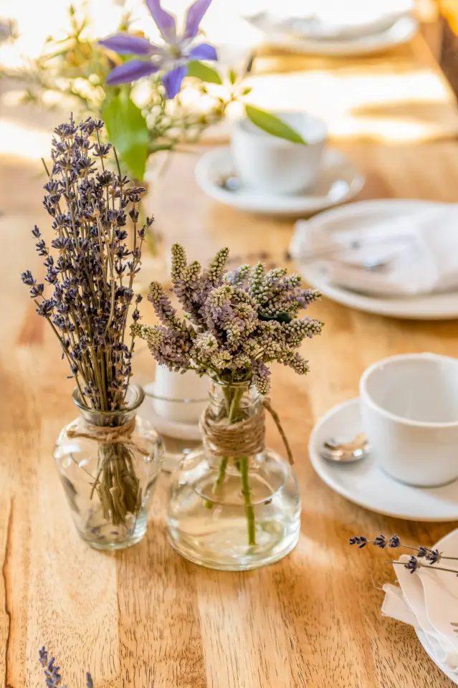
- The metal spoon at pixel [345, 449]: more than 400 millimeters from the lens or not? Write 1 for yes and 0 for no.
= 1
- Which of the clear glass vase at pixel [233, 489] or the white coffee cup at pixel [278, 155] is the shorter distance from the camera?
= clear glass vase
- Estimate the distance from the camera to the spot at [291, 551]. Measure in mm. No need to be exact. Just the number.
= 920
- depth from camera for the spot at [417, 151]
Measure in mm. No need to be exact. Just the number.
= 1527
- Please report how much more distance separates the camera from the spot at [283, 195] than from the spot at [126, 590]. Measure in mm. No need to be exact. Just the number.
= 506
